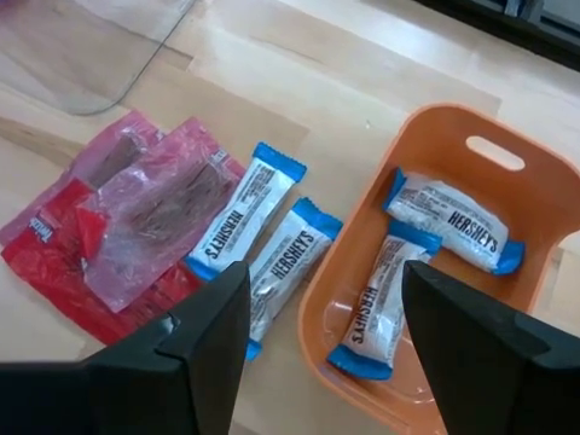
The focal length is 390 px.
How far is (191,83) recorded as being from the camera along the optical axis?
0.270m

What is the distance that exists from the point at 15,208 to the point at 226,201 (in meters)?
0.128

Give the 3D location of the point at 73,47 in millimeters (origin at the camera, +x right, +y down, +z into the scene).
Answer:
(-151, -119, 275)

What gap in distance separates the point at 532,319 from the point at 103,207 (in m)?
0.221

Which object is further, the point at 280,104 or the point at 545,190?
the point at 280,104

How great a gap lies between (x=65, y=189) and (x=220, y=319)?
0.208m

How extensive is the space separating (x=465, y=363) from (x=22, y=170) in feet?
0.887

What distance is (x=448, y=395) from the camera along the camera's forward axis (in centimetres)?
8.2

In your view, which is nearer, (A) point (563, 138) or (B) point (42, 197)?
(B) point (42, 197)

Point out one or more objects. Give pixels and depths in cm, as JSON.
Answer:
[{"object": "orange bowl", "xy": [554, 239], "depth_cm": 20.4}]

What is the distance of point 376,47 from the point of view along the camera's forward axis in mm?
285

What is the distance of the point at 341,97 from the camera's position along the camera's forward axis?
271 mm

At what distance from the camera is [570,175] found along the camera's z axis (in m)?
0.194

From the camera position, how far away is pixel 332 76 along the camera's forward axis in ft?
0.905

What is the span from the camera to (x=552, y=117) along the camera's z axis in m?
0.272

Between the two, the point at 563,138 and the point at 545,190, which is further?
the point at 563,138

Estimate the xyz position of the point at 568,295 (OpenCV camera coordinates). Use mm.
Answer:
(171, 48, 234)

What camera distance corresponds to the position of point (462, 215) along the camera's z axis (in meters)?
0.222
